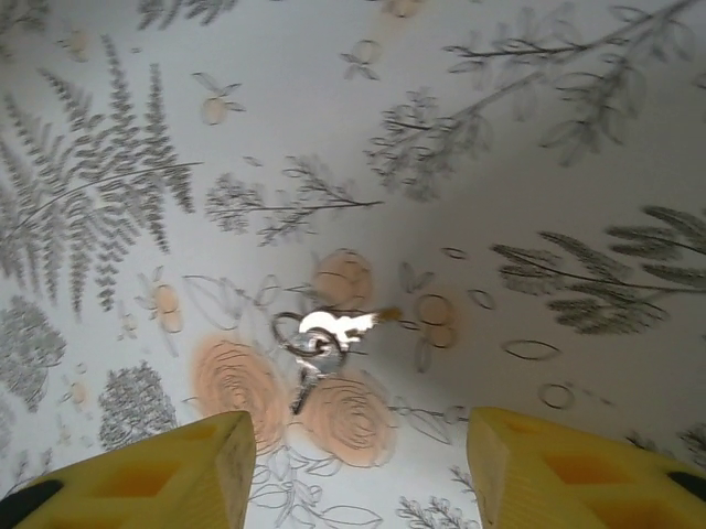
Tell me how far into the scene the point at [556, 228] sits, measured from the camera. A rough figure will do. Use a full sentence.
The point at [556, 228] has a depth from the camera of 9 cm.

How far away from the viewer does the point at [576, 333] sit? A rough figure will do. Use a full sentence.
The distance between the lens and the point at [576, 333] is 9 cm.

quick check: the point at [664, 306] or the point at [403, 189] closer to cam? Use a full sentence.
Of the point at [664, 306] and the point at [403, 189], the one in front from the camera's view is the point at [664, 306].

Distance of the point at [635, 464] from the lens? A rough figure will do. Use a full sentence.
The distance from the camera to the point at [635, 464] is 7 cm.

